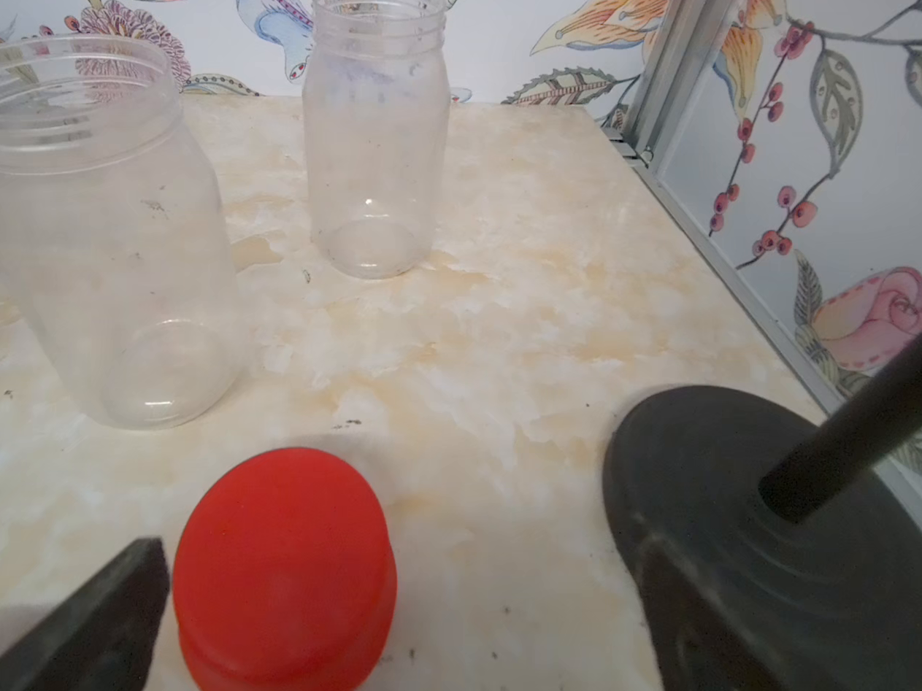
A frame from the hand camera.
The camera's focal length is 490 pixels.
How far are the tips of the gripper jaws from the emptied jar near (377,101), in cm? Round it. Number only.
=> 18
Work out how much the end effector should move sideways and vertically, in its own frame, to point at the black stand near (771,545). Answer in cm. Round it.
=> 13 to the right, then 7 down
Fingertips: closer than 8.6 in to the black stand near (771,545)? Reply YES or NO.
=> YES
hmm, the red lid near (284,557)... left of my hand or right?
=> left
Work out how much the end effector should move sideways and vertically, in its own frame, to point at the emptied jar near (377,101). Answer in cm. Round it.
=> 1 to the left, then 6 up
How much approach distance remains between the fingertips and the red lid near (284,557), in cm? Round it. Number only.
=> 4
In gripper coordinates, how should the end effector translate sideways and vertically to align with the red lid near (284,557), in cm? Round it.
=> 4 to the left, then 5 down
